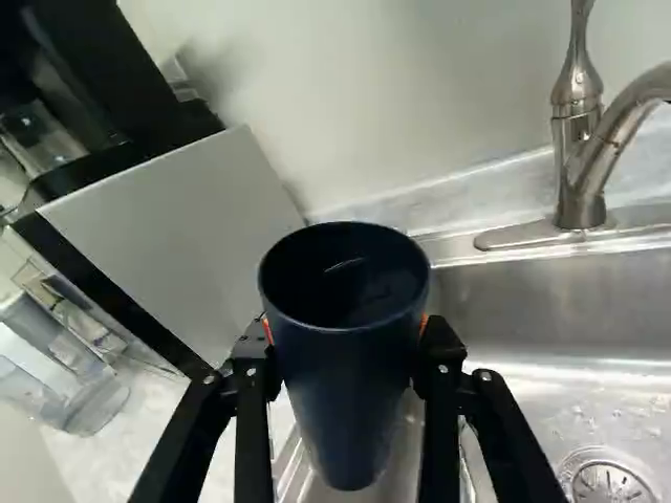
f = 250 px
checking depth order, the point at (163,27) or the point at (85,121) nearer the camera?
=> The point at (85,121).
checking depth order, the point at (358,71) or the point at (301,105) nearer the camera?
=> The point at (358,71).
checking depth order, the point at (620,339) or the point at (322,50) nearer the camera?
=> The point at (620,339).
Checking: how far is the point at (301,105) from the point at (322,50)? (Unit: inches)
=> 4 in.
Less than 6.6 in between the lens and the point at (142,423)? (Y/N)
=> N.
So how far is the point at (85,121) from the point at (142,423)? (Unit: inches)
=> 19 in.
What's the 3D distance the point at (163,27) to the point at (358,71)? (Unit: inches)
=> 16 in.
